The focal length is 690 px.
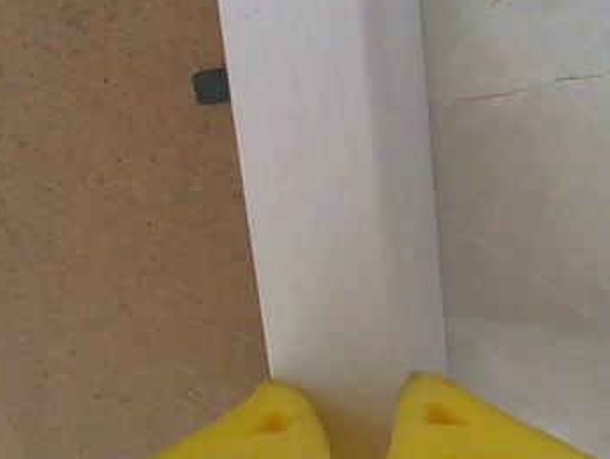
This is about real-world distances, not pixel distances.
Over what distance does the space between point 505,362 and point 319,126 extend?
0.051m

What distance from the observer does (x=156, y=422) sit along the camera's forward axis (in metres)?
0.142

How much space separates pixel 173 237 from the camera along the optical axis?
0.125 metres

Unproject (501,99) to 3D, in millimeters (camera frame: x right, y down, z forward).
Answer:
(28, -18, 96)

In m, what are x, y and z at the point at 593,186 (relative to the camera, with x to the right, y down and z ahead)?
(0.040, -0.006, 0.095)

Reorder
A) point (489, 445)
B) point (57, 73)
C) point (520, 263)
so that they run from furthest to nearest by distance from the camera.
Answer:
1. point (57, 73)
2. point (520, 263)
3. point (489, 445)

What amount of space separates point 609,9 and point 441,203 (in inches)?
1.41

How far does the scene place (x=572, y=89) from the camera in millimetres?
92

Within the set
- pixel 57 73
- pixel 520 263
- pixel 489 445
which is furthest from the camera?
pixel 57 73

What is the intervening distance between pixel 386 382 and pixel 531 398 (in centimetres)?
3.2

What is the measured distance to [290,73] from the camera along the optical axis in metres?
0.083

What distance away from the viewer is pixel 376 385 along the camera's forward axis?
91mm

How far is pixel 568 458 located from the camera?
0.072 meters

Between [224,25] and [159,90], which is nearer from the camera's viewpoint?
[224,25]

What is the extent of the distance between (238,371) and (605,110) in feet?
0.254

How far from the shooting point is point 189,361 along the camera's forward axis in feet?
0.437

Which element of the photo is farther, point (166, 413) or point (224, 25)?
point (166, 413)

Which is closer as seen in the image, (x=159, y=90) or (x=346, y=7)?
(x=346, y=7)

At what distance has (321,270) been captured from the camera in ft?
0.292

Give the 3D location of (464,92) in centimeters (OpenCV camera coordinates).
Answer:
(2.3, -2.0, 9.7)

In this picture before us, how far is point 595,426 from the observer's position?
0.106 meters
